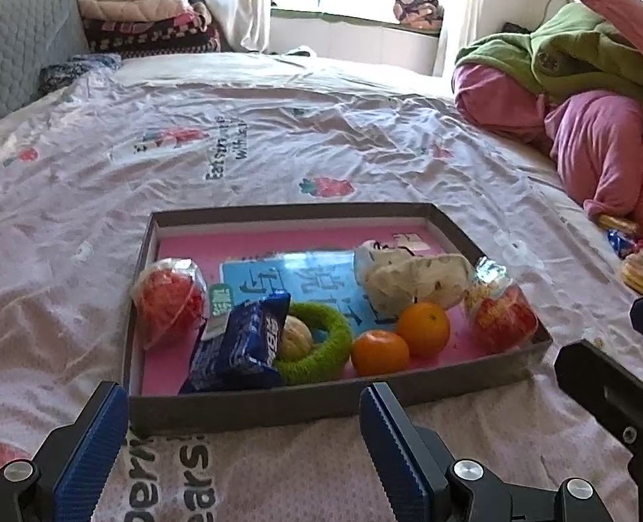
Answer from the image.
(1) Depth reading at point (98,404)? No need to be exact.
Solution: 9 centimetres
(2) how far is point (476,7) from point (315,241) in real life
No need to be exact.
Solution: 298 centimetres
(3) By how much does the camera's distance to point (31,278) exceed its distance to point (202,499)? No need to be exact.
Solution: 11 centimetres
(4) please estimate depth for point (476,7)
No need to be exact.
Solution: 243 centimetres
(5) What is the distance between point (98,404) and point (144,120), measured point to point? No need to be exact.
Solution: 68 centimetres
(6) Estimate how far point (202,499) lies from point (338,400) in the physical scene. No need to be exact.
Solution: 10 centimetres
